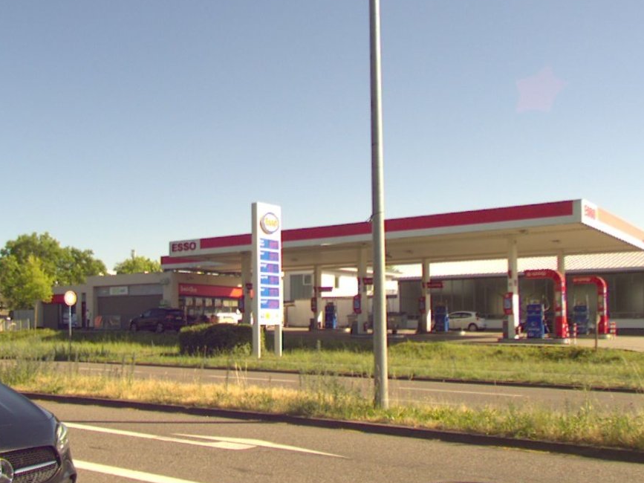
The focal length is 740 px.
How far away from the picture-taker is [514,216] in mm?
34906

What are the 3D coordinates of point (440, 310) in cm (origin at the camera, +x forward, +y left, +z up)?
(4902, -727, -428)

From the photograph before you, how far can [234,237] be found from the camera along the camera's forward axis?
42680mm

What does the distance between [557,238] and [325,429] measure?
108 feet

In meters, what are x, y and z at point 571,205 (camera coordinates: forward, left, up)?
(33.80, -10.14, 1.37)

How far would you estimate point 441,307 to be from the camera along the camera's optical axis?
49.2 metres

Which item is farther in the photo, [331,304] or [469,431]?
[331,304]

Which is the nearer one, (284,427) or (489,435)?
(489,435)

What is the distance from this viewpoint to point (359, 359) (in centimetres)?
2912

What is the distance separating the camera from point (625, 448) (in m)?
7.97

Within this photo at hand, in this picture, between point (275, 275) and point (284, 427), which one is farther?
point (275, 275)

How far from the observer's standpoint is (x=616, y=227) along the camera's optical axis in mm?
39090

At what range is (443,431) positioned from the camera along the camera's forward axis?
8857 millimetres

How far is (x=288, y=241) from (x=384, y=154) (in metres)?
30.5

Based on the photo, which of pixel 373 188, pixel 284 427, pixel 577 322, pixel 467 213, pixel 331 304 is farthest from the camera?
pixel 331 304

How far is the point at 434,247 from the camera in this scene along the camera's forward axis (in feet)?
143

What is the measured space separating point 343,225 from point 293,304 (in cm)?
2942

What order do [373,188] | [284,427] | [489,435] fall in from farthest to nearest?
[373,188] > [284,427] > [489,435]

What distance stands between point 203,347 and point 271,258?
4.81 metres

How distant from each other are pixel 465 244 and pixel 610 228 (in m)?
7.05

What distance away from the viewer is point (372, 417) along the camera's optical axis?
960cm

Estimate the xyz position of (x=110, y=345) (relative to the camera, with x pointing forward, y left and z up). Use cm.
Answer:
(3633, 1069, -512)

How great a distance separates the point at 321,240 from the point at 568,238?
12187mm
